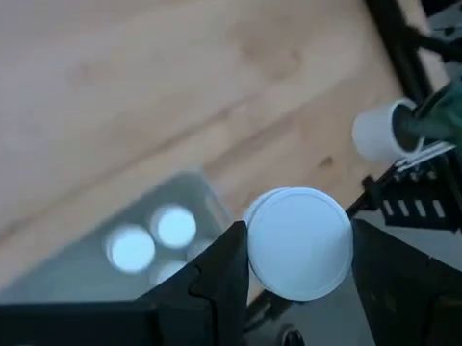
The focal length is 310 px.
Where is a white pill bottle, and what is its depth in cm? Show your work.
Location: (298, 242)
Endpoints: (292, 188), (309, 300)
Apparent size = sqrt((309 - 292)^2 + (300 - 188)^2) = 113 px
Physical size ≈ 3.5 cm
Distance from the camera = focal length * physical size / apparent size = 310 * 3.5 / 113 = 9.6 cm
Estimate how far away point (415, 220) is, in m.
0.778
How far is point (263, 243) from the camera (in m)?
0.099
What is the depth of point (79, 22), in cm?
31.9
